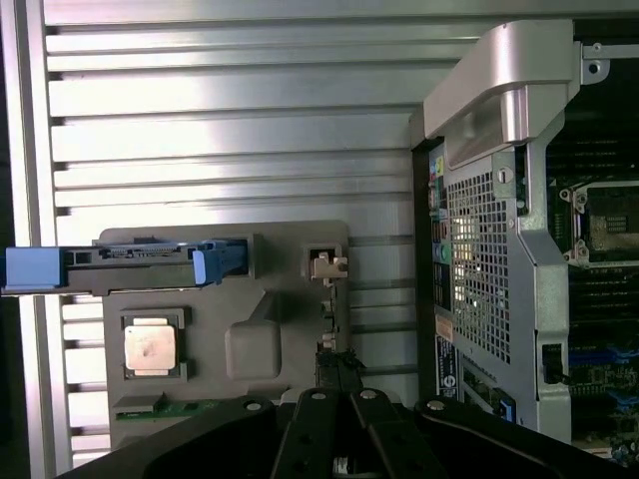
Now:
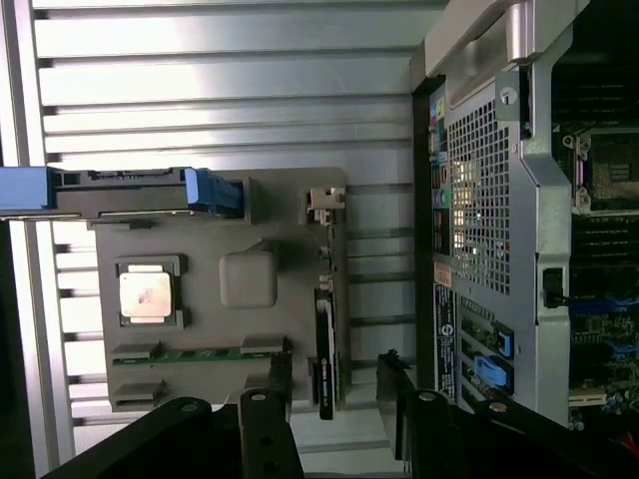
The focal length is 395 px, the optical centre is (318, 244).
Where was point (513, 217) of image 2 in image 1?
[512, 289]
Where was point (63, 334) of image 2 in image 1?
[67, 386]
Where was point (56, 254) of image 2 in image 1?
[62, 306]
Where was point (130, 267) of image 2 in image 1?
[135, 320]
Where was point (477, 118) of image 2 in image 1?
[475, 185]
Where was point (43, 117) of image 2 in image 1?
[54, 172]
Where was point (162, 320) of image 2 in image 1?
[166, 373]
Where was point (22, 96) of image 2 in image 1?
[34, 153]
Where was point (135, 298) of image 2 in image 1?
[139, 351]
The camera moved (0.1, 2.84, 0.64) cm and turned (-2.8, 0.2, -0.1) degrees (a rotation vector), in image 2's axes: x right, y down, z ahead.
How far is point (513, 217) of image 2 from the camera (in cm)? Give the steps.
Match in image 1: (512, 289)
Lens distortion: small
With the camera's turn undone = (512, 289) rotated by (2.8, -0.2, 0.1) degrees = (509, 270)
Parallax in y = 270 − 217 = 53 px
Pixels from centre = 270 − 244 = 26 px
Depth = (focal length × move down − pixels from centre × move ahead) ÷ parallax = (395 × 2.84 − 26 × 0.64) ÷ 53 = (1121.8 − 16.64) ÷ 53 = 1105.16 ÷ 53 = 20.9 cm
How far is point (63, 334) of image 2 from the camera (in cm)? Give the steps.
Match in image 1: (67, 386)
Lens distortion: small
With the camera's turn undone = (67, 386) rotated by (2.8, -0.2, 0.1) degrees = (69, 364)
Parallax in y = 364 − 334 = 30 px
Pixels from centre = 364 − 244 = 120 px
Depth = (focal length × move down − pixels from centre × move ahead) ÷ parallax = (395 × 2.84 − 120 × 0.64) ÷ 30 = (1121.8 − 76.8) ÷ 30 = 1045 ÷ 30 = 34.8 cm
